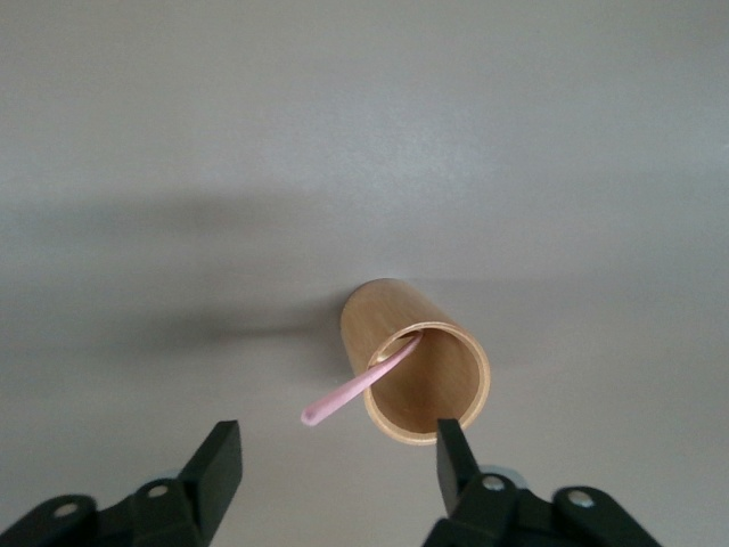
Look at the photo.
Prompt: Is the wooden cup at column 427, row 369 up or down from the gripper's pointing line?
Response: down

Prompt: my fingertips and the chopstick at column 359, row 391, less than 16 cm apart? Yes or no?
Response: yes

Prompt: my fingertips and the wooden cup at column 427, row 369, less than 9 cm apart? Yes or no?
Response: no

